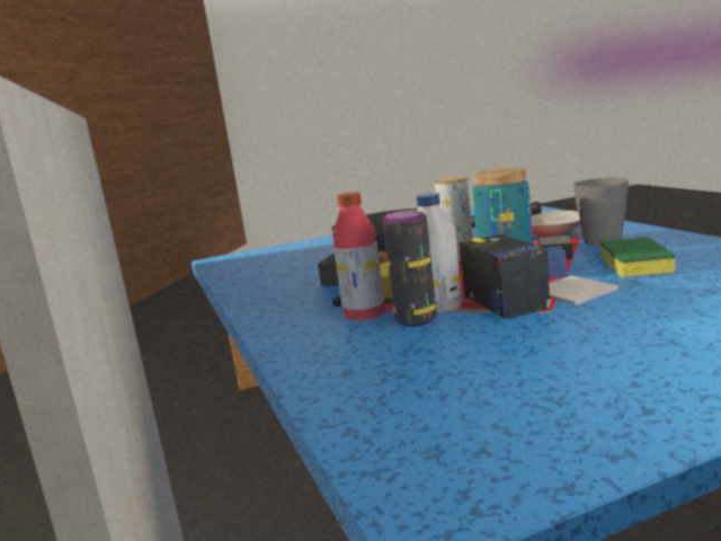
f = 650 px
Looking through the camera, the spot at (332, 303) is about 0.91 m away.
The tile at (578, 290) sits 0.82 m from the camera.
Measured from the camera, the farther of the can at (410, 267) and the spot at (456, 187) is the spot at (456, 187).
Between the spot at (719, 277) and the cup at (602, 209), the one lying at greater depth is the cup at (602, 209).
